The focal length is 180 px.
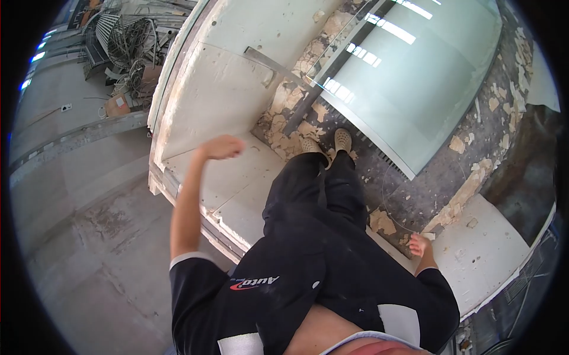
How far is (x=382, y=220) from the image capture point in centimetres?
138.7

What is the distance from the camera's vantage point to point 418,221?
1321 mm

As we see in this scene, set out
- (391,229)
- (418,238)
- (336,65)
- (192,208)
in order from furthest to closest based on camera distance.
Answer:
(391,229)
(336,65)
(418,238)
(192,208)

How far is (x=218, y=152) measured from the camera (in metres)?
0.420

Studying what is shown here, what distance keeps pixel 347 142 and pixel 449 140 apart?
898 millimetres

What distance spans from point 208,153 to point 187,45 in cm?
48.1

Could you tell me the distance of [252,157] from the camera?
1.208 meters

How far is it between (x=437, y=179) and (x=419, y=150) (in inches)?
16.64

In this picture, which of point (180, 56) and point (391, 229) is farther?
point (391, 229)

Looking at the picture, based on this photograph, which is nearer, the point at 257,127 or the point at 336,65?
the point at 336,65

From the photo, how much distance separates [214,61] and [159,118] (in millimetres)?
345

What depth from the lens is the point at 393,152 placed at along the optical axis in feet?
3.069

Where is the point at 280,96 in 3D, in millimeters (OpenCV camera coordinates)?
(-71, -593, 1326)

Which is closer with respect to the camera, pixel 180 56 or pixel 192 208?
pixel 192 208

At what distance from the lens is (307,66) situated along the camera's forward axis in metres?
1.195

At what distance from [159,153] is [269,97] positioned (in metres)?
0.907

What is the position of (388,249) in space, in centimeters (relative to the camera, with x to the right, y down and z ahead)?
(86.8, 67.2, 132.2)

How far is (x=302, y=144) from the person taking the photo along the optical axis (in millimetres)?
1389

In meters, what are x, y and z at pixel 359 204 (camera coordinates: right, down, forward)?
(0.186, 0.084, 0.454)

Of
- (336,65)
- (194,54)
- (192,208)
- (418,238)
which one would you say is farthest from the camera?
(336,65)

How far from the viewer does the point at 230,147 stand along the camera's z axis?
0.459 meters

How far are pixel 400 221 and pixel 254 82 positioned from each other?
62.88 inches

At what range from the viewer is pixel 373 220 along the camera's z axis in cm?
141.0
